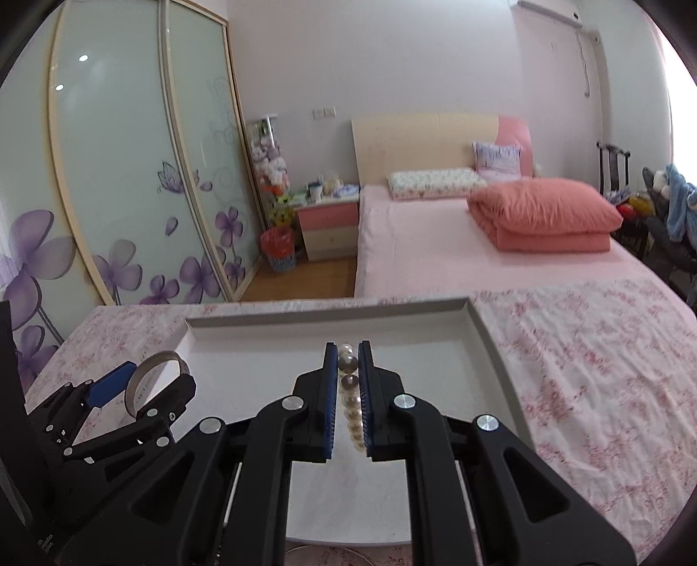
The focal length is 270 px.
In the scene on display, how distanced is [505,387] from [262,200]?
87.74 inches

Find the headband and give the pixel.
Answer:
(150, 366)

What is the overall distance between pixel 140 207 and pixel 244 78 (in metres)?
1.497

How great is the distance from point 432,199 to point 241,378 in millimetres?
1599

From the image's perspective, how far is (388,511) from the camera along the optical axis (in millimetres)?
125

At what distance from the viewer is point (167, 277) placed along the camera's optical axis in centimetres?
113.7

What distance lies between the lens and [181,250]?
125.1 centimetres

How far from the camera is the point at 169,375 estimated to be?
237 millimetres

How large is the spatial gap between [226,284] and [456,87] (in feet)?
7.369

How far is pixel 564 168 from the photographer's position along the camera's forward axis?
1.743m

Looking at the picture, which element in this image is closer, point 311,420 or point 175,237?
point 311,420

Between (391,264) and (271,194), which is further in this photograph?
(271,194)

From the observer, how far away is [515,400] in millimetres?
147

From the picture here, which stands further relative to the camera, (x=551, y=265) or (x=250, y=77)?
(x=250, y=77)

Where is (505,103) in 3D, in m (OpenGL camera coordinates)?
(1.301, 1.480, -1.559)

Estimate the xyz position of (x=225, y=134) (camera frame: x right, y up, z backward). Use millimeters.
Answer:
(-904, 1086, -1606)

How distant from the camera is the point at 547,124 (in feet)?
5.149

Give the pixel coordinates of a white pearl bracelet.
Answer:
(351, 401)

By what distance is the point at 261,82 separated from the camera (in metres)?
1.639
